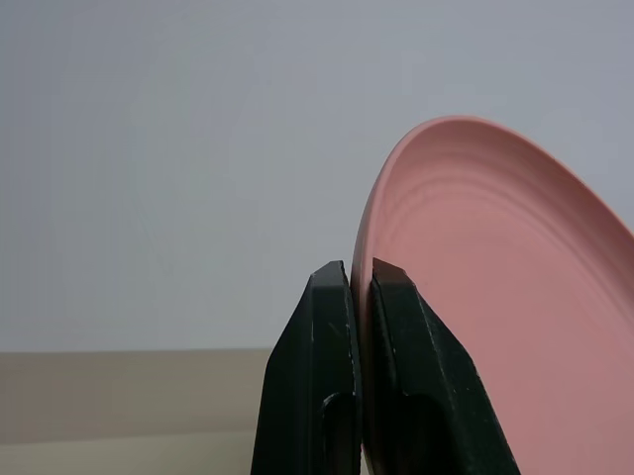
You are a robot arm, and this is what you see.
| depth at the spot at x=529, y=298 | 16.9cm |
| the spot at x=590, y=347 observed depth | 17.6cm |
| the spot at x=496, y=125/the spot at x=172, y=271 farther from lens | The spot at x=172, y=271 |
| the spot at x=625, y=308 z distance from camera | 19.4cm |
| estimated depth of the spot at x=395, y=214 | 13.5cm |
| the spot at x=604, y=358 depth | 17.7cm |
